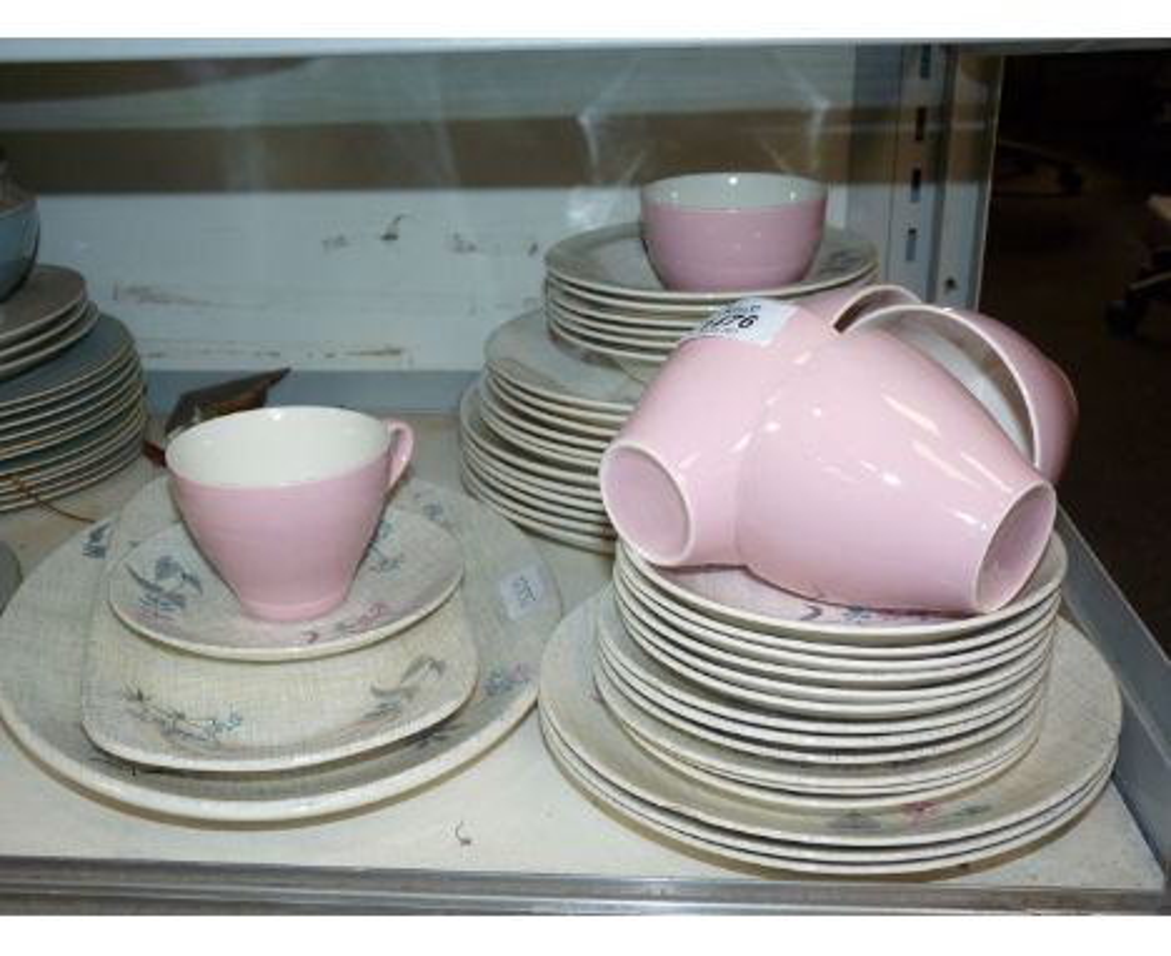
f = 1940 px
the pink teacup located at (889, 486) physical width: 10.2 cm.
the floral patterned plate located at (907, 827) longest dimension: 22.8 cm.
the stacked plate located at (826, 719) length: 23.3 cm.
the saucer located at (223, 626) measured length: 16.3 cm.
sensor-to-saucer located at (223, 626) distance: 89.9 cm.
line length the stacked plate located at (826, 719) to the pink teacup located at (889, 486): 9.8 cm.
